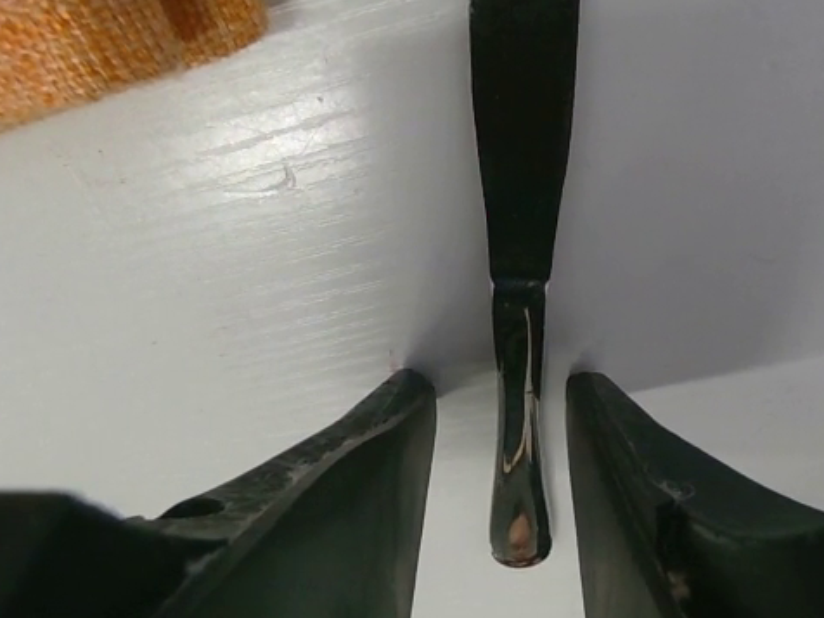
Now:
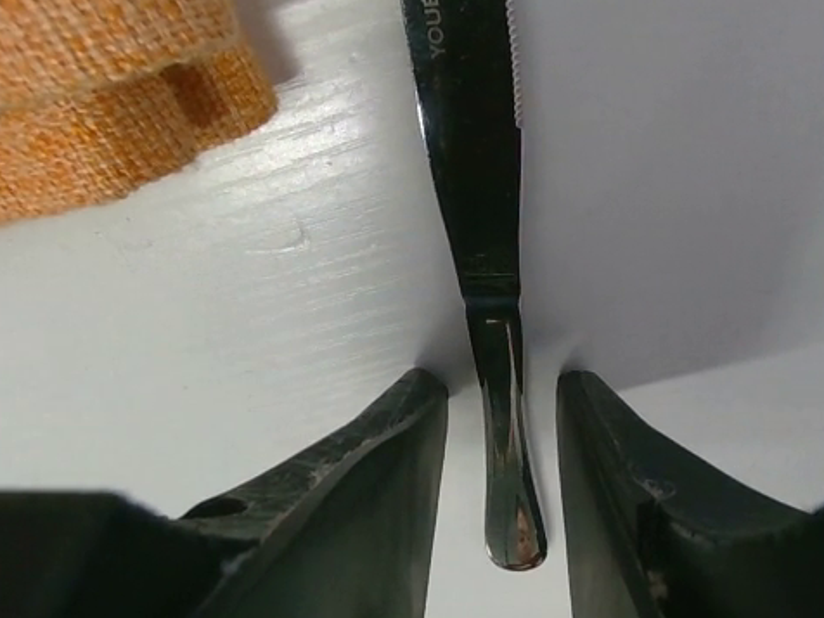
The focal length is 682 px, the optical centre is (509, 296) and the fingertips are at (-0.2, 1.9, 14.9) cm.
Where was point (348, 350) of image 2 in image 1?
[330, 307]
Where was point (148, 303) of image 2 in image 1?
[117, 246]
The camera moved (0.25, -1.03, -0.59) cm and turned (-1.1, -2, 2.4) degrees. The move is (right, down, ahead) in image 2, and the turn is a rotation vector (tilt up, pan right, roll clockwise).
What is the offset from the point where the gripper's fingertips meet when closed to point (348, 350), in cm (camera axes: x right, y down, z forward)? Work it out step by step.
In image 1: (330, 307)
Lens distortion: small
With the camera's turn undone = (330, 307) rotated by (1.1, 2, -2.4) degrees = (356, 301)
Disparity in y = 301 - 350 = -49 px
Pixels from centre = 301 - 296 = 5 px
Depth = (focal length * move down - pixels from centre * move ahead) / disparity = (682 * (-1.03) - 5 * (-0.59)) / (-49) = (-702.46 - (-2.95)) / (-49) = -699.51 / (-49) = 14.3 cm
Right of the camera = (x - centre x) * depth / focal length = (348 - 509) * 14.3 / 682 = -3.4 cm
Down from the camera = (y - centre y) * depth / focal length = (350 - 296) * 14.3 / 682 = 1.1 cm
Offset = (right, down, depth) - fingertips = (-3.4, 1.1, 14.3) - (-0.2, 1.9, 14.9) = (-3.2, -0.8, -0.6) cm
Between the fingers? maybe
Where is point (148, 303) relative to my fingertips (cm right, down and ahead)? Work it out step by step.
In image 1: (117, 246)
Lens distortion: small
With the camera's turn undone = (117, 246) rotated by (1.1, 2, -2.4) degrees = (146, 250)
Disparity in y = 250 - 303 = -53 px
Pixels from centre = 250 - 296 = -46 px
Depth = (focal length * move down - pixels from centre * move ahead) / disparity = (682 * (-1.03) - (-46) * (-0.59)) / (-53) = (-702.46 - 27.14) / (-53) = -729.6 / (-53) = 13.8 cm
Right of the camera = (x - centre x) * depth / focal length = (148 - 509) * 13.8 / 682 = -7.3 cm
Down from the camera = (y - centre y) * depth / focal length = (303 - 296) * 13.8 / 682 = 0.1 cm
Offset = (right, down, depth) - fingertips = (-7.3, 0.1, 13.8) - (-0.2, 1.9, 14.9) = (-7.1, -1.8, -1.1) cm
Between the fingers? no
